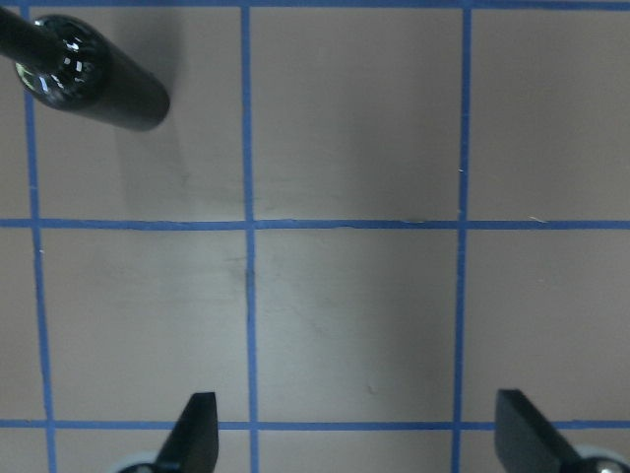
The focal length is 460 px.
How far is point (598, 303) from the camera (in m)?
0.525
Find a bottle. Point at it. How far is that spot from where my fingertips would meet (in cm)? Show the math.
Where the fingertips would meet: at (352, 401), depth ≈ 16.0 cm
Bottle: at (69, 66), depth ≈ 32.9 cm
Forward = object depth - fingertip depth = 32.9 - 16.0 = 16.9 cm
Right of the fingertips ≈ -19.3 cm
Down from the fingertips ≈ -18.1 cm
Distance = sqrt(forward^2 + right^2 + down^2) = sqrt(16.9^2 + (-19.3)^2 + (-18.1)^2) = 31.4 cm
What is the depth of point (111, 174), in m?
0.507
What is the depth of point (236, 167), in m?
0.507
